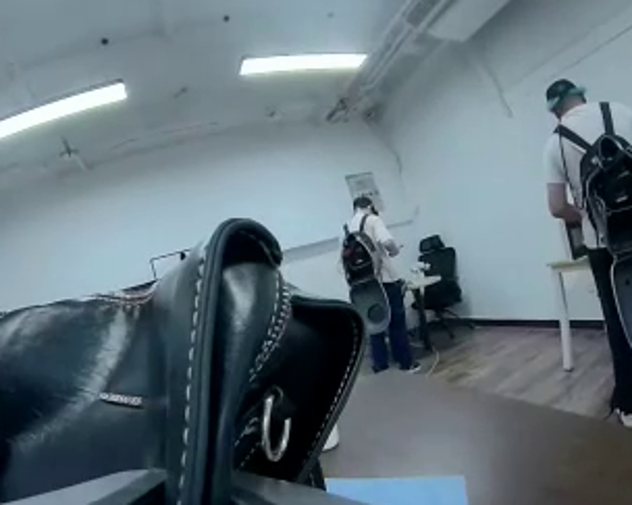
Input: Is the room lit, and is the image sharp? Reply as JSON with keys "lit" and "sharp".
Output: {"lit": true, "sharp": false}
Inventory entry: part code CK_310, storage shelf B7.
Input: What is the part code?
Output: The part code is CK_310.
Input: In this image, which is closer: the blue sheet located at (408,501) or point (456,233)?
Output: the blue sheet located at (408,501)
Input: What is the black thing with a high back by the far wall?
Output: It is an office chair.
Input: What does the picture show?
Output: A shiny black item with pale stitching fills the foreground of a white-walled room where two people wearing backpacks stand near tables.
